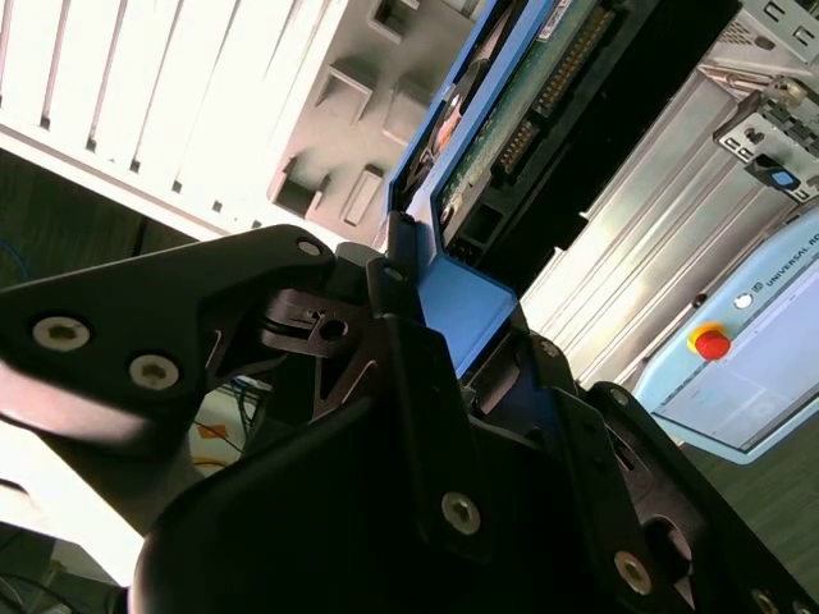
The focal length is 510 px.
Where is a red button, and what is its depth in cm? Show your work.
Pixel: (710, 343)
Endpoints: (699, 325), (718, 360)
Span in pixels = √((718 - 699)² + (360 - 325)²) = 40 px
Real span ≈ 3.8 cm
Distance from the camera = focal length · real span / span in pixels = 510 · 3.8 / 40 = 48.5 cm
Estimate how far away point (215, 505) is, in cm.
5.9
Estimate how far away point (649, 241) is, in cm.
50.0
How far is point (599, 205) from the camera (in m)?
0.48
